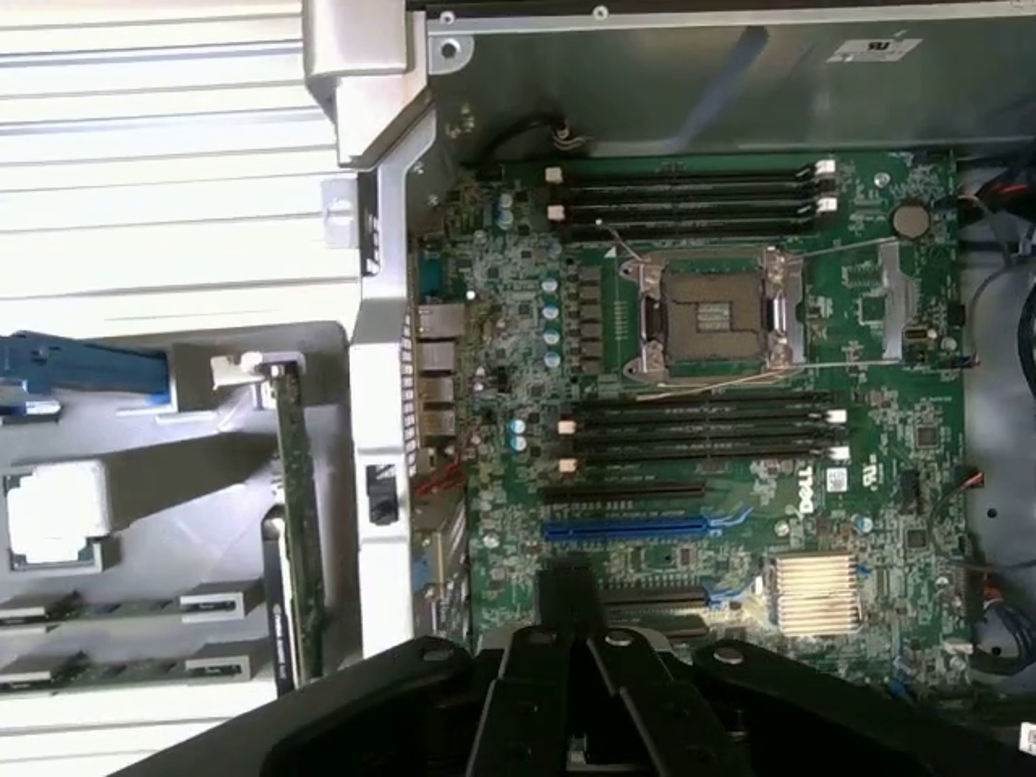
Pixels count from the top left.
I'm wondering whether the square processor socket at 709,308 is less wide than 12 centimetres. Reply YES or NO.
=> YES
